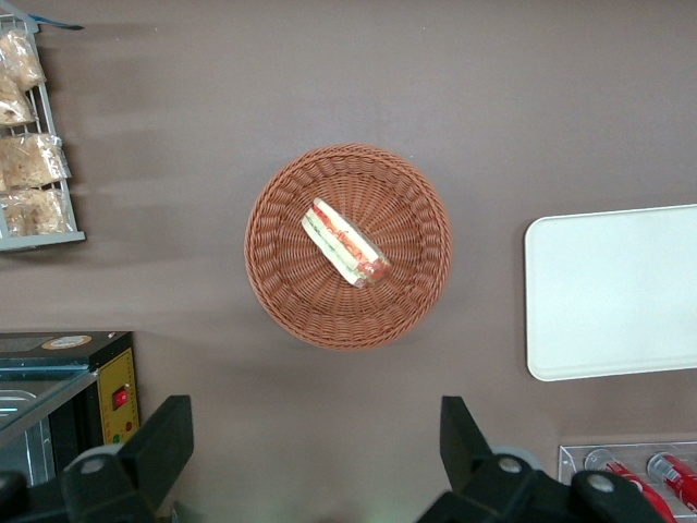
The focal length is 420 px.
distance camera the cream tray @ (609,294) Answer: Approx. 63.4 centimetres
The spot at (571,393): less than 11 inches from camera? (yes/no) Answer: No
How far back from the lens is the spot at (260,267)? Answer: Approx. 57.0 centimetres
